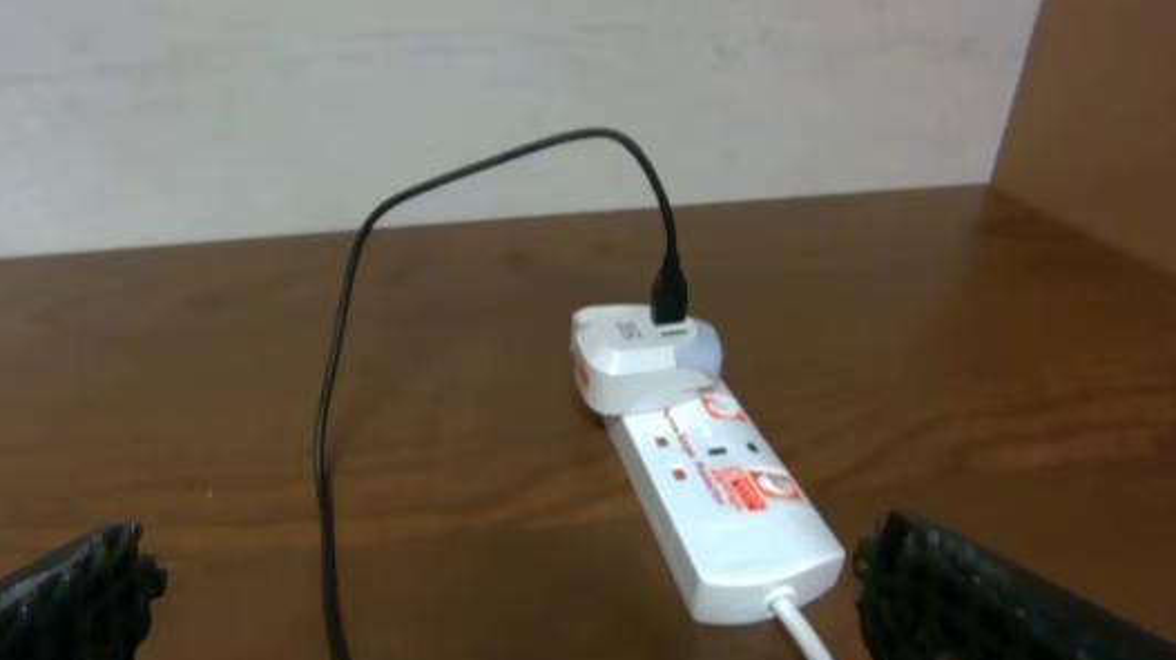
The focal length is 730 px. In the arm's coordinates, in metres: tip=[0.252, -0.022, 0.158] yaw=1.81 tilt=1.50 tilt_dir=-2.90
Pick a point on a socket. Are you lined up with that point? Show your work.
Socket: pixel (710, 487)
Going straight down, the gripper lands: below the image
Error right in the image ≈ 0.087 m
Error up in the image ≈ 0.169 m
Image right, in the arm's axes = (cos(yaw), sin(yaw)) = (cos(1.81), sin(1.81)) = (-0.237, 0.972)
Image up, in the arm's axes = (-sin(yaw), cos(yaw)) = (-0.972, -0.237)
Move = error right × image right + error up × image up = 0.087 × (-0.237, 0.972) + 0.169 × (-0.972, -0.237) = (-0.185, 0.045) m
Goal = tip + move = (0.252, -0.022) + (-0.185, 0.045) = (0.067, 0.023) m
Length of the move = √((-0.185)² + 0.045²) = 0.190 m
Lined up (within 0.02 m)? 0.190 ≥ 0.02, so no
